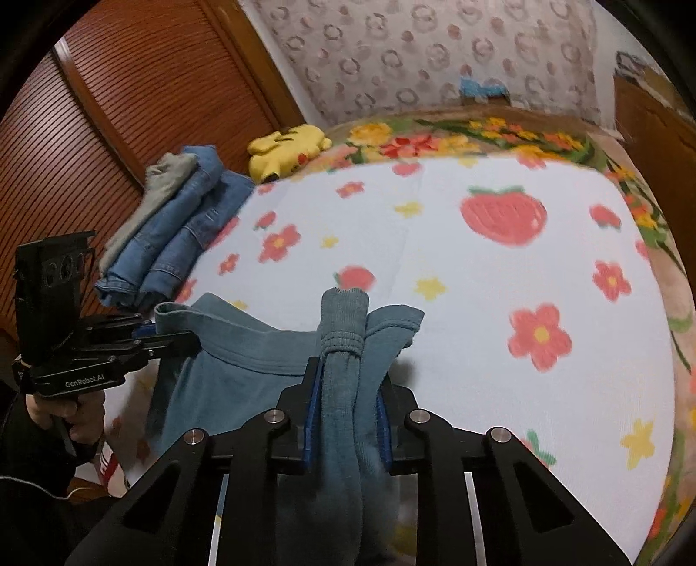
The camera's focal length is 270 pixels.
Operator: For point 185,222 and point 376,482, whose distance to the camera is larger?
Robot: point 185,222
Operator: For point 236,459 and point 436,119, whose distance to the camera is larger?
Robot: point 436,119
Operator: For point 275,160 and point 493,368, whose distance to the camera is larger?
Robot: point 275,160
Operator: Give the depth of point 302,157 relative to the camera.
Robot: 1.005 meters
Operator: Estimate the true distance between point 275,160 and point 436,119.
Robot: 0.749 meters
Operator: dist point 302,157 to point 185,222?
Robot: 0.813 meters
Operator: Distance between point 493,368 and point 236,459 please
Robot: 0.136 meters
